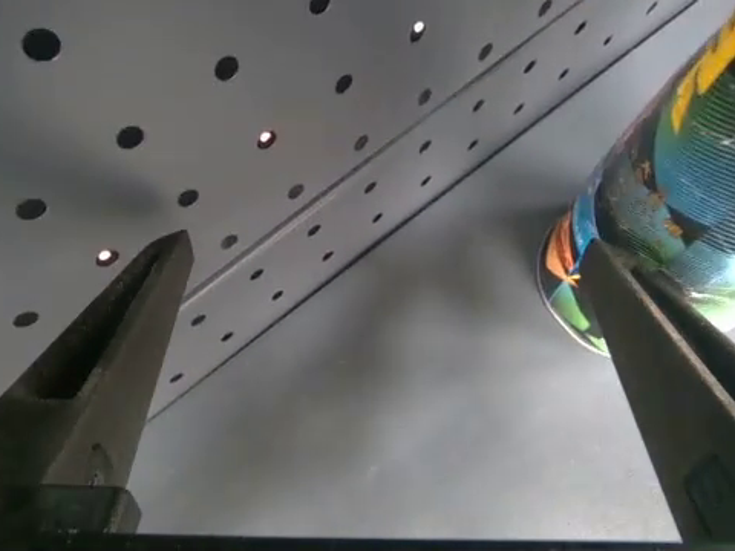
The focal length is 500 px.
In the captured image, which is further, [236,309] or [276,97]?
[236,309]

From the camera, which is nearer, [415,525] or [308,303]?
[415,525]

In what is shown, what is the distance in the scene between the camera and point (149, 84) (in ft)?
0.319

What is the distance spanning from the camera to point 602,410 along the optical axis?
7.06 inches

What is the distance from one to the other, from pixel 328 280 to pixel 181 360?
6.6 cm

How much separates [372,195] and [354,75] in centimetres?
5.6

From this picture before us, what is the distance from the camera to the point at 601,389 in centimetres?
18.2

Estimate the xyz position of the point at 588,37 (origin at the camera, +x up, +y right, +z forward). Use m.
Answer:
(0.093, 0.086, 0.200)

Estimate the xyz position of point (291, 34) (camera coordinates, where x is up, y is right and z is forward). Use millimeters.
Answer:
(53, -17, 110)

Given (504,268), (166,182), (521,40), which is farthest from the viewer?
(504,268)

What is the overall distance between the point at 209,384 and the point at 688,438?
163 mm

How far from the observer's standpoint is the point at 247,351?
20.2 cm

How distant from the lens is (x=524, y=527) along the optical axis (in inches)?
6.63

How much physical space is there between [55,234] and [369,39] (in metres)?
0.088

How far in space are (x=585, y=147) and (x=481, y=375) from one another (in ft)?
0.359

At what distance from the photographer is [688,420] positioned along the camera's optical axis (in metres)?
0.090

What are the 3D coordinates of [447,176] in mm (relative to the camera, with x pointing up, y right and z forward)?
(41, 33, 209)

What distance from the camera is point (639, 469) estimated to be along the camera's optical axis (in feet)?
0.562

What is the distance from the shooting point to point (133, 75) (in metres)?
0.094

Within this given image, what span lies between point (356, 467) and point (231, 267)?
8.5 centimetres

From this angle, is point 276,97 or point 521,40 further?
point 521,40

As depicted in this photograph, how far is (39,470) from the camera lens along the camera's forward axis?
65 millimetres

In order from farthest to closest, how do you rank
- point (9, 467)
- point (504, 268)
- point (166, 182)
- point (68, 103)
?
point (504, 268), point (166, 182), point (68, 103), point (9, 467)
